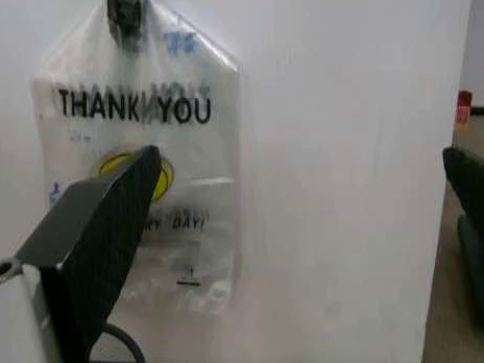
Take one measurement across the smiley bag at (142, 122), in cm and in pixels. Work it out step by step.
Real span ≈ 32.1 cm
Endpoints: (36, 121), (236, 123)
Span in the image = √((236 − 36)² + (123 − 121)²) = 200 px
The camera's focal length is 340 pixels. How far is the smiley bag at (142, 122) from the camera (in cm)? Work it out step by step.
Distance = focal length × real span ÷ span in the image = 340 × 32.1 ÷ 200 = 54.6 cm
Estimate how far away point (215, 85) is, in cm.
51.7
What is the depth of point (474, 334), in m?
0.79
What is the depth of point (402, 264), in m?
0.59
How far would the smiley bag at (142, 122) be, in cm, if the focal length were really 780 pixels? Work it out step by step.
Distance = focal length × real span ÷ span in the image = 780 × 32.1 ÷ 200 = 125.2 cm
